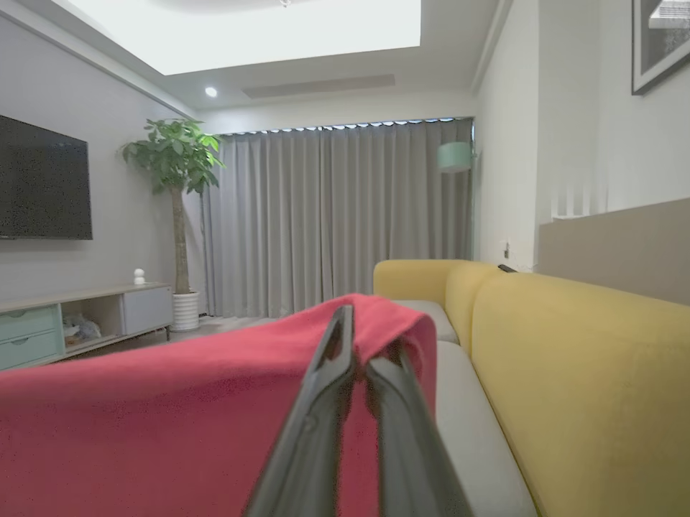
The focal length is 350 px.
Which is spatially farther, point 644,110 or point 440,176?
point 440,176

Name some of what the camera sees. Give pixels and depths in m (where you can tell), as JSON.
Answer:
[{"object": "low cabinet", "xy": [40, 324], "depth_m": 1.975}, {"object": "garment", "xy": [112, 431]}]

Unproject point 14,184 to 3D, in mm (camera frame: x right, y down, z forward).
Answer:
(-1948, -435, 2114)

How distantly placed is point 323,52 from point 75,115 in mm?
1903

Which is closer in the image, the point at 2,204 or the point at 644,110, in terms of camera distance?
the point at 644,110

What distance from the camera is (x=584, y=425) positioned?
500 mm

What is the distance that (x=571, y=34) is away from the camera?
1615mm

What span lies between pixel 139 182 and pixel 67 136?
73.8 cm

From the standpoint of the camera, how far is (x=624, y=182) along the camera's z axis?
4.513ft

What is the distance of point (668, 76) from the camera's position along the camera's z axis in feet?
3.722

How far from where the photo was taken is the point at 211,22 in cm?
287.0

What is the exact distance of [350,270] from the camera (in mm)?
3759

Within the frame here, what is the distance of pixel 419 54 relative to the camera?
2.953 metres

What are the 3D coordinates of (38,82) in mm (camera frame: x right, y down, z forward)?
(-1997, -1151, 2372)

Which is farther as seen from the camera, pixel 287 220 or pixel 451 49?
pixel 287 220

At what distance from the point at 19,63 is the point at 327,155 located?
2403mm

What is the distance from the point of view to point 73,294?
2277 millimetres

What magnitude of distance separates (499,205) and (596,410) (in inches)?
81.69
